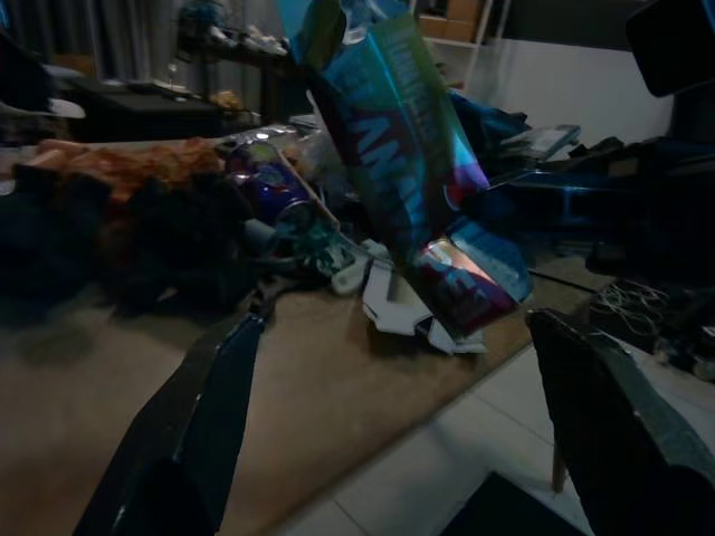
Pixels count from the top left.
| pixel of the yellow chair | Yellow chair not found |
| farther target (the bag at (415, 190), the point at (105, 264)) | The point at (105, 264) |
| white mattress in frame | No |
